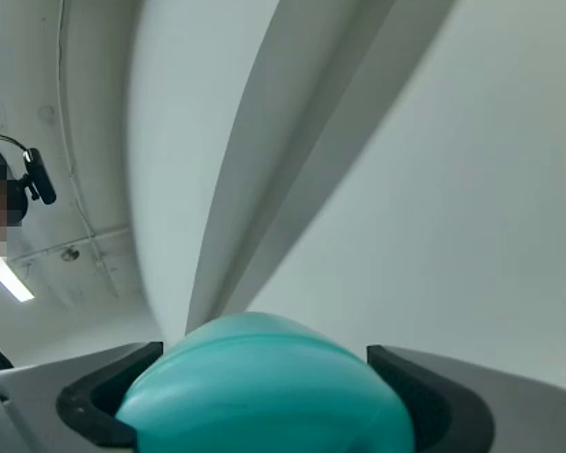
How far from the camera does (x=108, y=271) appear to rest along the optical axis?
2.17 m

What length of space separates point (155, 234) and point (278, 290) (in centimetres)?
72.7

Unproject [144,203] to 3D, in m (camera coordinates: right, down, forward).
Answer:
(-0.747, -0.139, 0.987)

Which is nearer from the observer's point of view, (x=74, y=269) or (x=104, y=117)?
(x=104, y=117)

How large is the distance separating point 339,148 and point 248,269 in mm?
453

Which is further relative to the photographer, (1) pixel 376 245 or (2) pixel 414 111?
(1) pixel 376 245

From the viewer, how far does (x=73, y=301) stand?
214.2cm

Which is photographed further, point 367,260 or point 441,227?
point 367,260

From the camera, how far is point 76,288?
2109mm

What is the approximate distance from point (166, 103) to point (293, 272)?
0.62 meters

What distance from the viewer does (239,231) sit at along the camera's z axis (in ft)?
1.90

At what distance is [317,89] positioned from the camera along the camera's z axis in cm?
36.8

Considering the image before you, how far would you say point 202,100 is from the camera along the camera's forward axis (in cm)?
37.7

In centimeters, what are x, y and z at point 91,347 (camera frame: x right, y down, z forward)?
(-274.1, 169.9, 193.5)

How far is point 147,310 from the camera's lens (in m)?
2.71

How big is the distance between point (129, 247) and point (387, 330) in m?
2.82

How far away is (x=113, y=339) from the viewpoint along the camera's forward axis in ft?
7.13
